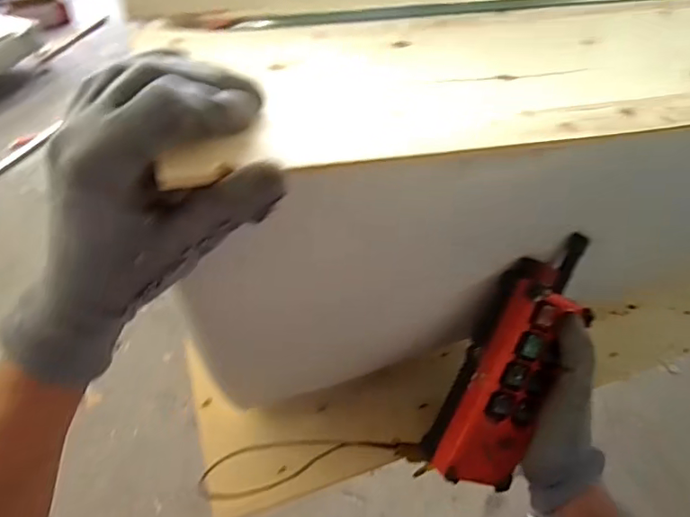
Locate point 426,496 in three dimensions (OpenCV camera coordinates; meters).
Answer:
(0.254, 0.727, 1.550)

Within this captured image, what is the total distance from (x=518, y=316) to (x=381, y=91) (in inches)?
7.25

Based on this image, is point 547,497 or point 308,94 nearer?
point 308,94

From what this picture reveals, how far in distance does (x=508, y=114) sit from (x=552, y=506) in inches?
11.34

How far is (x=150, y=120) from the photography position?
20.3 centimetres

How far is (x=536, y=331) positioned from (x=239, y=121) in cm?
25.7

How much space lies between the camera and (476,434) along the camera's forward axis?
1.205ft

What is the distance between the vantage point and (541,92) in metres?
0.316

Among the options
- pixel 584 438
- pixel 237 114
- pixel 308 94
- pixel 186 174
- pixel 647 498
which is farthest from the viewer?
pixel 647 498

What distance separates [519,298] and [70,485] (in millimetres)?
1701

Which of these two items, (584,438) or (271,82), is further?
(584,438)

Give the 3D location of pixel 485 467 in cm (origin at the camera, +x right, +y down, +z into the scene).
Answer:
(10.8, 16.0, 38.5)

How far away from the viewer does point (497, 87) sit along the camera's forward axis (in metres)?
0.319

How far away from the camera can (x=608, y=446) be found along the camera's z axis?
1584 millimetres

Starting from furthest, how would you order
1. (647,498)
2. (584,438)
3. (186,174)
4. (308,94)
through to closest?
1. (647,498)
2. (584,438)
3. (308,94)
4. (186,174)

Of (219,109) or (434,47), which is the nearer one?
(219,109)

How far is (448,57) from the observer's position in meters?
0.345

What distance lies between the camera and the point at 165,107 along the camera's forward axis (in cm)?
20.5

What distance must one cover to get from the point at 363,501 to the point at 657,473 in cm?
93.2

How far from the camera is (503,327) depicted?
1.201ft

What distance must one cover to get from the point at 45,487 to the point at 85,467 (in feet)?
5.193

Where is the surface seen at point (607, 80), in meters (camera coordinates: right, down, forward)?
(0.183, -0.124, 0.336)

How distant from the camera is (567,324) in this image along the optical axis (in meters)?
0.364
